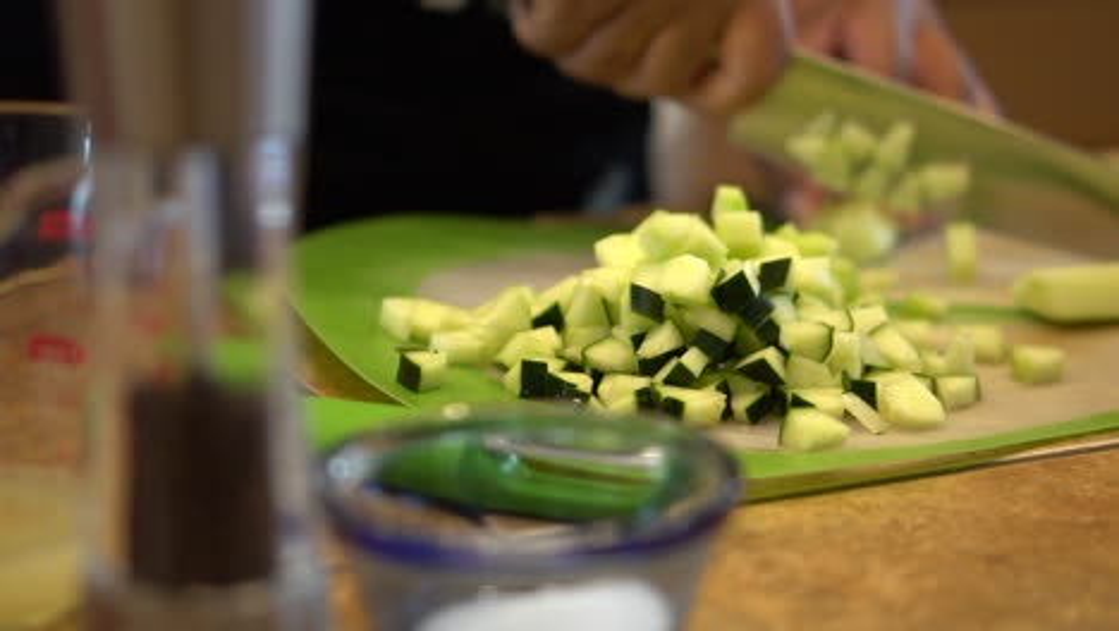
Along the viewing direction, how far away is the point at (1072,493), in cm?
56.6 cm

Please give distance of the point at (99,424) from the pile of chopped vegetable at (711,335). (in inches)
9.4 in

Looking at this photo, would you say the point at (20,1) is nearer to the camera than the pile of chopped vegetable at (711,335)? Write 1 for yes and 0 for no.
0

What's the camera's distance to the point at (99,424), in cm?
43.1 cm

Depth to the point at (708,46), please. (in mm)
836 mm

